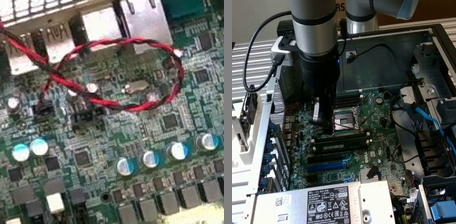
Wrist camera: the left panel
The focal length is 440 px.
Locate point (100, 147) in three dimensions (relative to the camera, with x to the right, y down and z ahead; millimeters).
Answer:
(-6, 18, 219)

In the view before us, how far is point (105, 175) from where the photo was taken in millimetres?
218

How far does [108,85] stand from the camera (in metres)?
0.22

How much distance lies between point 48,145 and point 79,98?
2.8cm

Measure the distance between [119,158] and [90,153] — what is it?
0.047 ft

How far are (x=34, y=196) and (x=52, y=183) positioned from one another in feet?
0.04

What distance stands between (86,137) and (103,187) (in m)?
0.03

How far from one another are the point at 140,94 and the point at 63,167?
0.171 feet

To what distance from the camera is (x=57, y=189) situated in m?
0.21

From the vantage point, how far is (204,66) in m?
0.23

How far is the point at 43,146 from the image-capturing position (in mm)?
206

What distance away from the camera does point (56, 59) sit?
204mm

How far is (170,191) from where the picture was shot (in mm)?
220

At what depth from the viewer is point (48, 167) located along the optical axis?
21.3cm

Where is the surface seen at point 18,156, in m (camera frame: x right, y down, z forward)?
(-0.044, 0.021, 0.203)

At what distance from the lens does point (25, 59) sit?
7.93 inches

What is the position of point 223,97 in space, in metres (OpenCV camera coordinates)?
(0.053, -0.006, 0.233)
